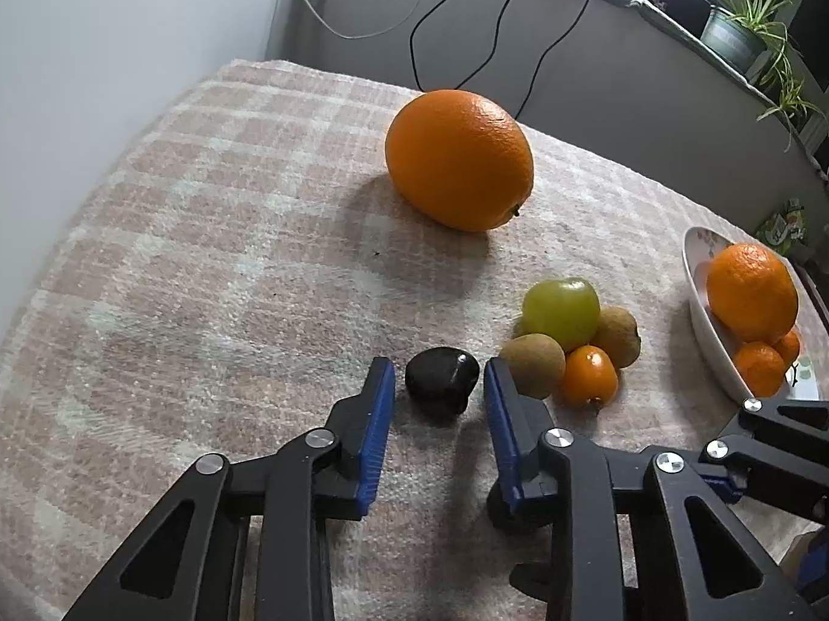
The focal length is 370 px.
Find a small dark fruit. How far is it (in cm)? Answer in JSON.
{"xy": [442, 378], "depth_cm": 11.4}
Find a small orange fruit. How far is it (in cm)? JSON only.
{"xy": [587, 375], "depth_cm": 12.9}
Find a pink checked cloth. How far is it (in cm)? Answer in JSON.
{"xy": [205, 233], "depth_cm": 13.4}
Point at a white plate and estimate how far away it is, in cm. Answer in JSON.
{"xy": [704, 318], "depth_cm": 15.5}
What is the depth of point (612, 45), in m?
0.458
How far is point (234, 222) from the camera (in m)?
0.143
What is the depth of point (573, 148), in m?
0.312
